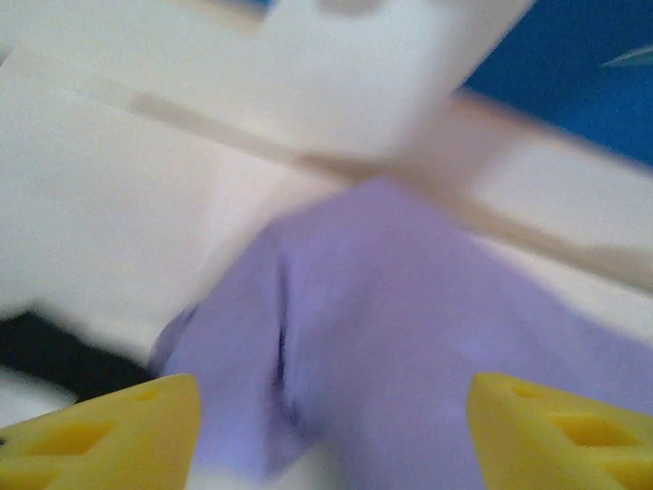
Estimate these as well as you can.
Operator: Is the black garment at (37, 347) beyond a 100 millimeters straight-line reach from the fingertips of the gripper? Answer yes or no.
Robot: yes
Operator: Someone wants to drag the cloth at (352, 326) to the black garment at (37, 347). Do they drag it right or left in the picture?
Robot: left
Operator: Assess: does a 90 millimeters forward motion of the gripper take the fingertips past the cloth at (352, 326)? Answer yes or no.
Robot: no
